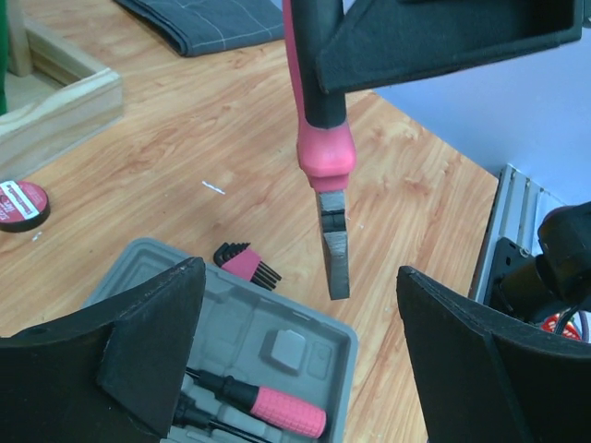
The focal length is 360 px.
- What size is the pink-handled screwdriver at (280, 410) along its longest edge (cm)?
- Probably 9.6 cm.
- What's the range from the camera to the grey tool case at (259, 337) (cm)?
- I'd estimate 29.2 cm.
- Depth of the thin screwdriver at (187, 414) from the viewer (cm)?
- The camera is 23.2 cm from the thin screwdriver at (187, 414).
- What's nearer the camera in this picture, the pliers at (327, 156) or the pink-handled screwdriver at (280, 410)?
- Going with the pliers.
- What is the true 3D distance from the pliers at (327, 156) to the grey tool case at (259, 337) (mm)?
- It's about 198 mm.
